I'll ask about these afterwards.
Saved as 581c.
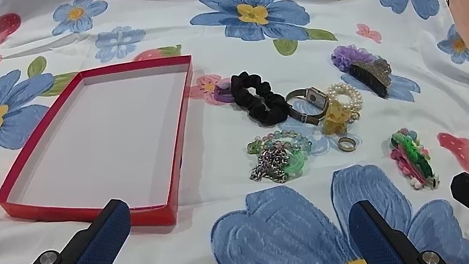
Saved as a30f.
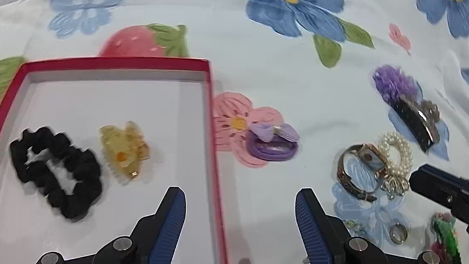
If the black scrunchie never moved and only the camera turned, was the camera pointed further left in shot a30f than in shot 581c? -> No.
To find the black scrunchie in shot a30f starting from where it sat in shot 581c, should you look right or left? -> Left.
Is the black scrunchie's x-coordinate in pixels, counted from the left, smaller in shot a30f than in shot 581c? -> Yes.
